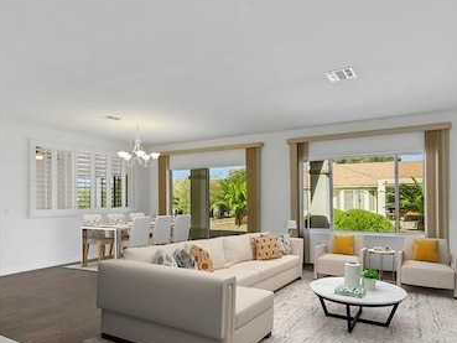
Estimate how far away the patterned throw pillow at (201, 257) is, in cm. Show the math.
Edges: (196, 244), (206, 270)
Physical span ≈ 31.8 cm
Span in the image = √((206 - 196)² + (270 - 244)²) = 28 px
Focal length ≈ 340 px
Distance from the camera = focal length × physical span / span in the image = 340 × 31.8 / 28 = 386.1 cm
